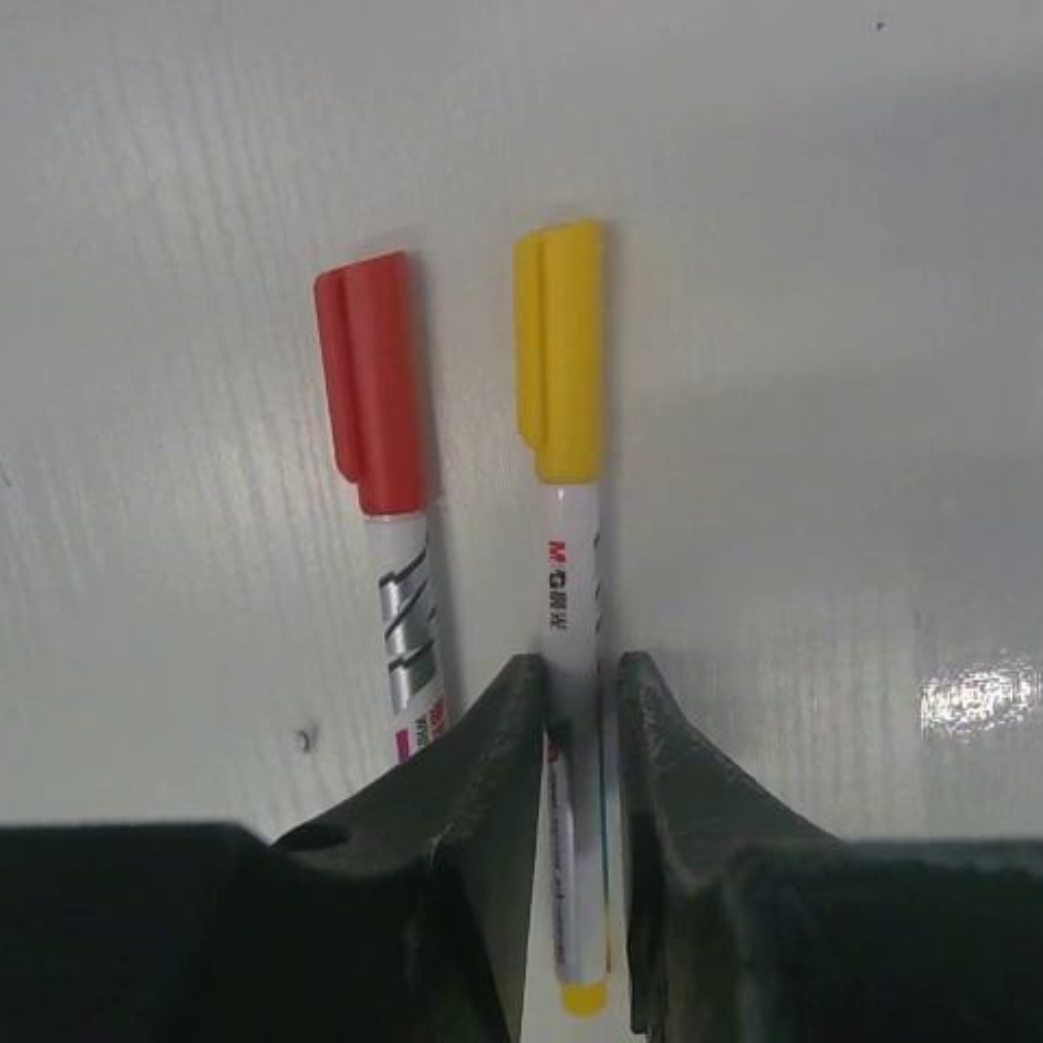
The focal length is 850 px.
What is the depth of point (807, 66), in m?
0.13
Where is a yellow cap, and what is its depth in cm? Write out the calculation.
Location: (559, 348)
Edges: (560, 224), (560, 483)
Size in the image = 483 - 224 = 259 px
Real size: about 4.0 cm
Distance from the camera = focal length * real size / size in the image = 850 * 4.0 / 259 = 13.1 cm
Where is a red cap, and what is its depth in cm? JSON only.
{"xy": [377, 381], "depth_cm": 13.2}
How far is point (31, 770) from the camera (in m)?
0.15
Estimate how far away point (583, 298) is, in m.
0.13
